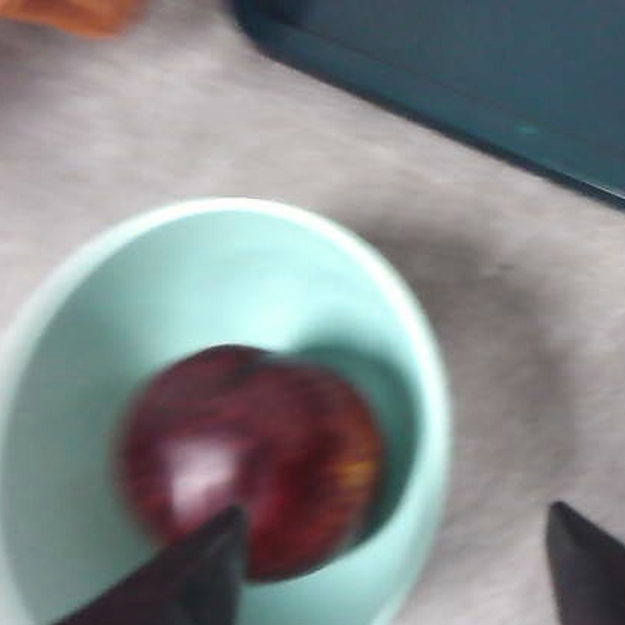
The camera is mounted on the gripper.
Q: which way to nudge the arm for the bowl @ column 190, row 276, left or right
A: left
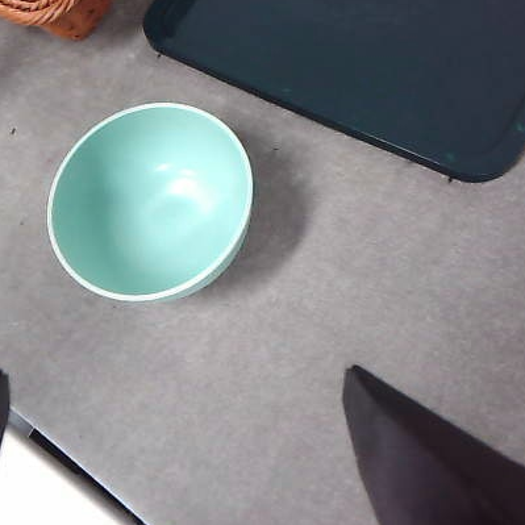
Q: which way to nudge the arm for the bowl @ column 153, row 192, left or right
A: left
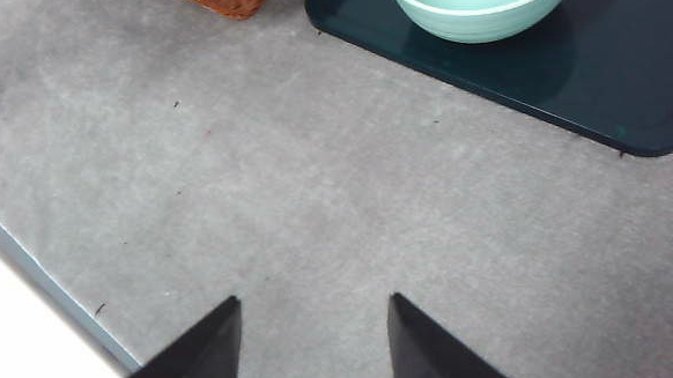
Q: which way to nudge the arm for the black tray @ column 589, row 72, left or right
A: right
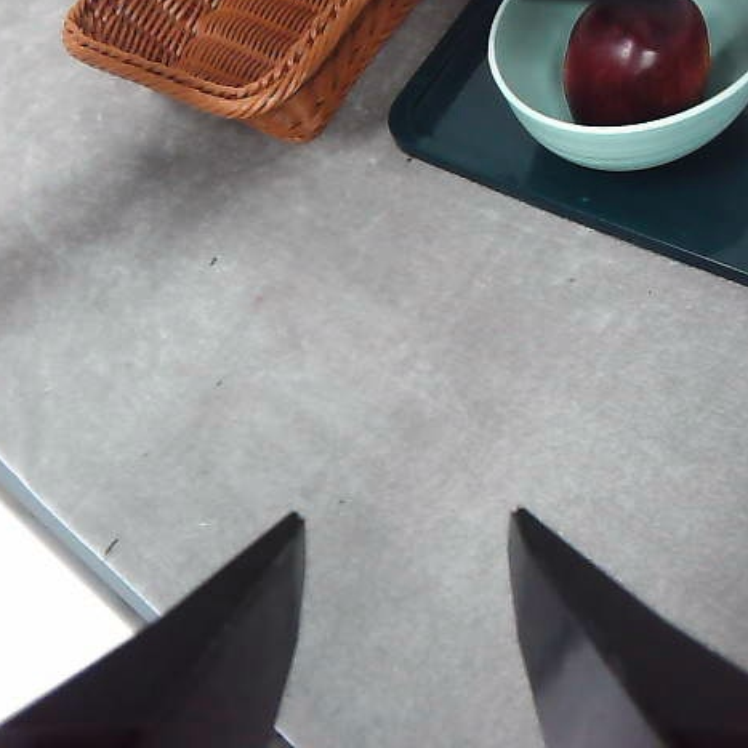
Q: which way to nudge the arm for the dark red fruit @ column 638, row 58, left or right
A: right
